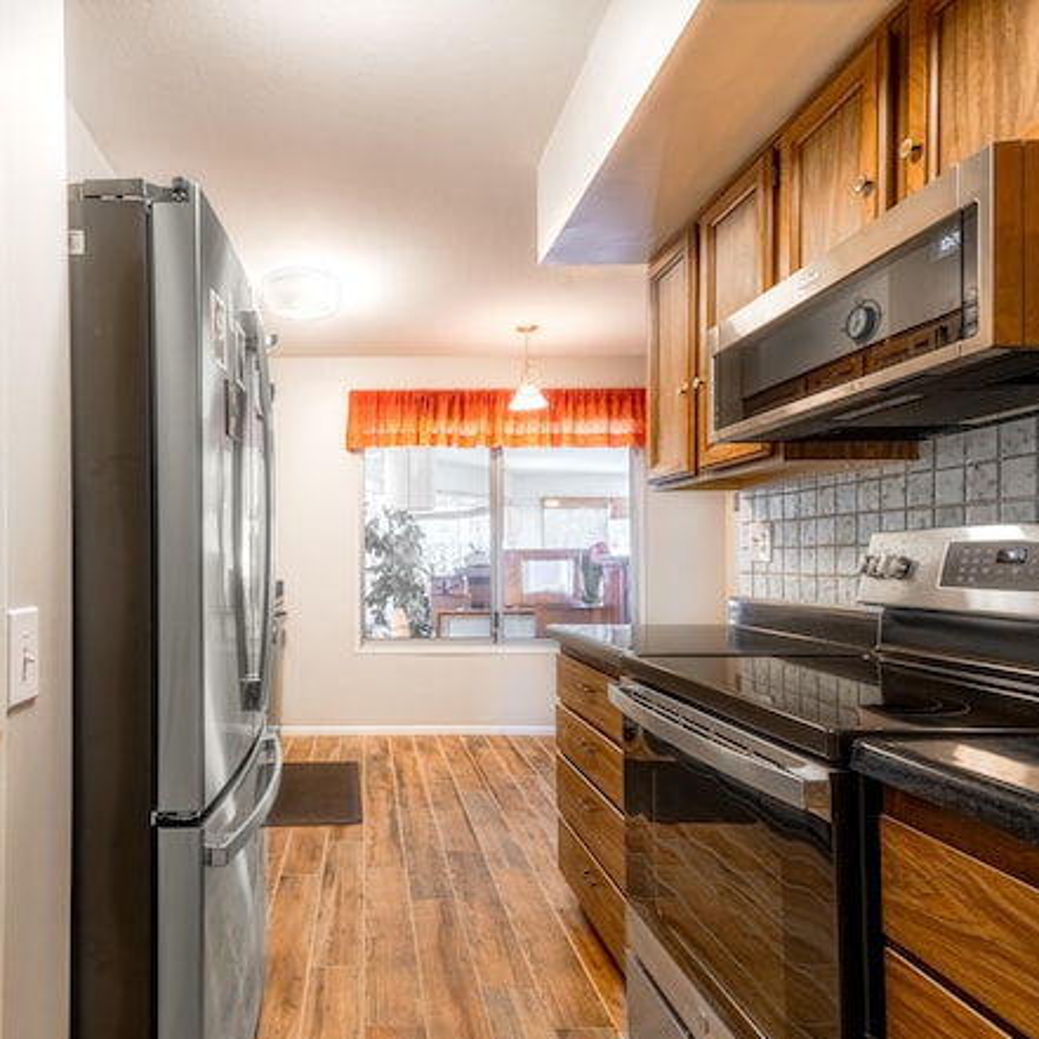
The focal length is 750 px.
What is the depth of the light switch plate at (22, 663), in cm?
99.0
